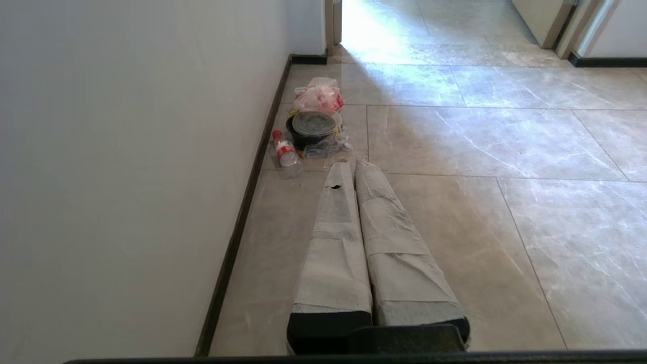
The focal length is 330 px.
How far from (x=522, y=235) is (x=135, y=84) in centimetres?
96.1

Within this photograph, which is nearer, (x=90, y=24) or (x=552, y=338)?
(x=90, y=24)

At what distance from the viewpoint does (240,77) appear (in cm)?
90.4

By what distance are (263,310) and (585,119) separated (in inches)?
54.19

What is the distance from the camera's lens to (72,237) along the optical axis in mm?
358

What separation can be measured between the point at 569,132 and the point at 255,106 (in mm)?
1142

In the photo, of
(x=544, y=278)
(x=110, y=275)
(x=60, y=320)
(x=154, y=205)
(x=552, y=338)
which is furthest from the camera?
(x=544, y=278)

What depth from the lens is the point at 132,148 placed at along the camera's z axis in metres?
0.457

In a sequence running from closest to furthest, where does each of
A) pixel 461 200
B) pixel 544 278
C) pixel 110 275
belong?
pixel 110 275 < pixel 544 278 < pixel 461 200

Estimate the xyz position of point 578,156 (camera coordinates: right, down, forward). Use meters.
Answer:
(0.873, -0.105, 1.111)

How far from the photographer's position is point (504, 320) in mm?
737

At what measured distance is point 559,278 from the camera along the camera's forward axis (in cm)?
80.4

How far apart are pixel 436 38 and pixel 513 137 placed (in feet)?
2.993

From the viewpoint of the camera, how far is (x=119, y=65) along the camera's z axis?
1.387 feet

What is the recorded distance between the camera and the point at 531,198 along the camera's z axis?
3.238ft

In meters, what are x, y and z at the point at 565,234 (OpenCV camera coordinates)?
(0.665, 0.128, 0.893)

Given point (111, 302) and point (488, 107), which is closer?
point (111, 302)

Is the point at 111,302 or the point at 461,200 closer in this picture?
the point at 111,302

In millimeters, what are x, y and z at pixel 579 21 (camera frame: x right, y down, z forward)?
(1186, -769, 1504)

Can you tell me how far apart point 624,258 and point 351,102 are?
1.014 metres

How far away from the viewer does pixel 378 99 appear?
139.5 cm

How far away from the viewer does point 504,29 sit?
1.905 metres

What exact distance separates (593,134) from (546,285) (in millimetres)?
742
